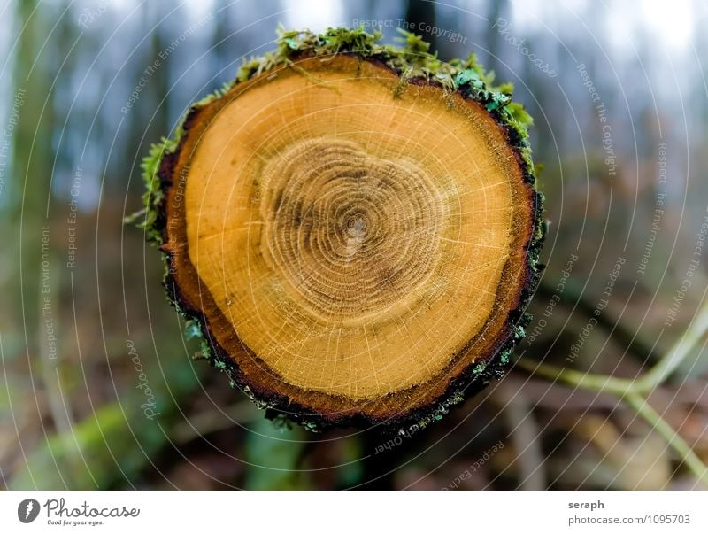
**Question:** In the real world, how wide is the log? (Unit: mm) Answer in a sentence.
**Answer:** The width of the log is 170 millimeters.

